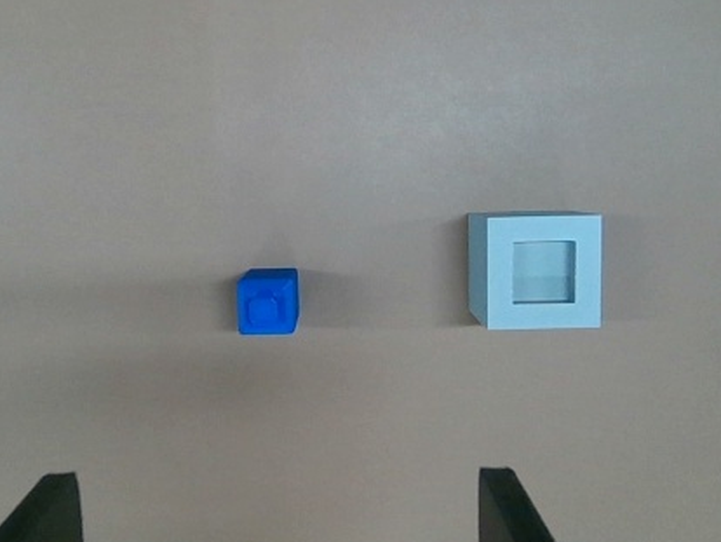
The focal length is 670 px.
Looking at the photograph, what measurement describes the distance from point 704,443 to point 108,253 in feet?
1.899

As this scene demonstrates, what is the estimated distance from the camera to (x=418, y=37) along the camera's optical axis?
1.925ft

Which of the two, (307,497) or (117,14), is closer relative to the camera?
(117,14)

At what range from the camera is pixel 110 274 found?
607 mm

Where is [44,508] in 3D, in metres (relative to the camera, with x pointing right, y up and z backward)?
(-0.058, -0.044, -0.123)

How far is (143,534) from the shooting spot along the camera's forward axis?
25.22 inches

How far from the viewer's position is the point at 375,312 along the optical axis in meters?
0.620

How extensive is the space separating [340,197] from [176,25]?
212mm

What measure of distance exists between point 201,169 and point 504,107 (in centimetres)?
27.7

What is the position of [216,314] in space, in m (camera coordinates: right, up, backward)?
(-0.133, -0.040, -0.615)

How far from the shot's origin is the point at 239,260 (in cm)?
60.9

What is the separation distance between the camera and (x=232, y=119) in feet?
1.940

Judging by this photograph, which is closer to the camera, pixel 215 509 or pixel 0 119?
pixel 0 119

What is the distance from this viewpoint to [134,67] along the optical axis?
0.582 meters

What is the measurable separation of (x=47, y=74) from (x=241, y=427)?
36.8 cm

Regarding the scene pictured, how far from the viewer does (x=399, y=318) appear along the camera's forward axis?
2.036 ft

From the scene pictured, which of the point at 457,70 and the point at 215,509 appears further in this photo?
the point at 215,509

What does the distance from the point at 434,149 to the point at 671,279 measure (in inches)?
9.73

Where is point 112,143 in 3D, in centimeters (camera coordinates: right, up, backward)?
(-22.4, 11.5, -59.0)

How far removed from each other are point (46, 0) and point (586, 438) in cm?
63.3

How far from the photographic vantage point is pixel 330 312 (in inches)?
24.35
